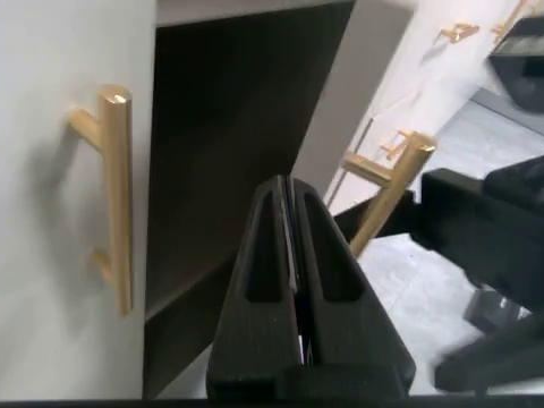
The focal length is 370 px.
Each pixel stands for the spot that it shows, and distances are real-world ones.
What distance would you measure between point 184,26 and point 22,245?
0.13 metres

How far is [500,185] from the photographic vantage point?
0.18 m

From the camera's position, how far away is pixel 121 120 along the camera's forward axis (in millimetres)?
145

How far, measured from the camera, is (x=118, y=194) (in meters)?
0.17

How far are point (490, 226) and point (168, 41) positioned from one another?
0.19 meters

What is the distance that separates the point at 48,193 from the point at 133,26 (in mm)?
83

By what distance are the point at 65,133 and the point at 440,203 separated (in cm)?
19.6

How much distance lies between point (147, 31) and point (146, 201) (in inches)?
4.25

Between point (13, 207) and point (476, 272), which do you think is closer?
point (13, 207)

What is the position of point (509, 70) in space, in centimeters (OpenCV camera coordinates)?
(10.5, -5.9, 16.7)

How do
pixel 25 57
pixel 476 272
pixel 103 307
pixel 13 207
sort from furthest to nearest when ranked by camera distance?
pixel 103 307
pixel 476 272
pixel 13 207
pixel 25 57

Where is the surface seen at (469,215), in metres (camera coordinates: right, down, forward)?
(0.105, 0.006, 0.199)

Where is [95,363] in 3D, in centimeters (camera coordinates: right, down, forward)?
(-14.9, 13.5, 30.4)

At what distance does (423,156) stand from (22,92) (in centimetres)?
16.8

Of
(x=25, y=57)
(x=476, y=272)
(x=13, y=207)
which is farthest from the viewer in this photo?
(x=476, y=272)

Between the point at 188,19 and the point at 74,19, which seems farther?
the point at 188,19

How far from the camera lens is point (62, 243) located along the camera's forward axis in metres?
0.19

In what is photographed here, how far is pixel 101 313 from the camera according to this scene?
0.875ft

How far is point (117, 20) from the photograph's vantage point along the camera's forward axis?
14.4cm

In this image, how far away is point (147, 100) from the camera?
0.18m

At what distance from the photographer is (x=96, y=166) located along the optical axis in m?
0.18

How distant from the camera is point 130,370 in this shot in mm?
378
